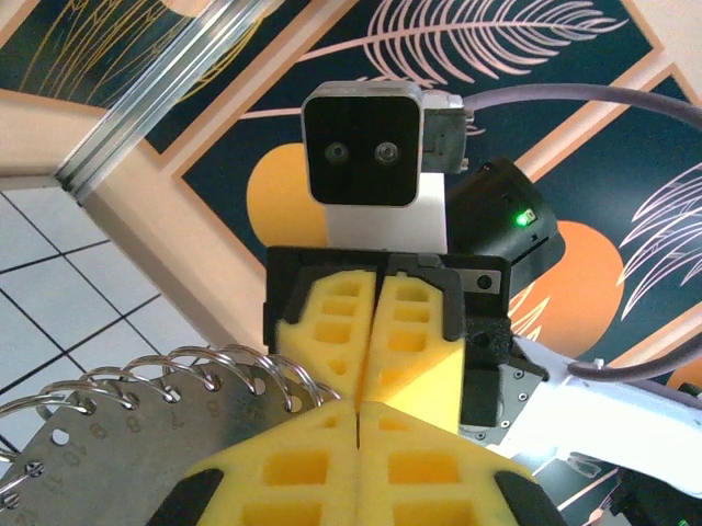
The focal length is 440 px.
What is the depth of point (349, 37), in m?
0.59
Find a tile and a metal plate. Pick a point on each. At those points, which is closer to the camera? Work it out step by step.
Tile: pixel (103, 263), depth ≈ 55.2 cm
Metal plate: pixel (123, 459), depth ≈ 10.9 cm
Depths: 10.9 < 55.2
Closer: metal plate
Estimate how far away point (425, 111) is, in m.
0.16
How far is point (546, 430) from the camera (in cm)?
28.0
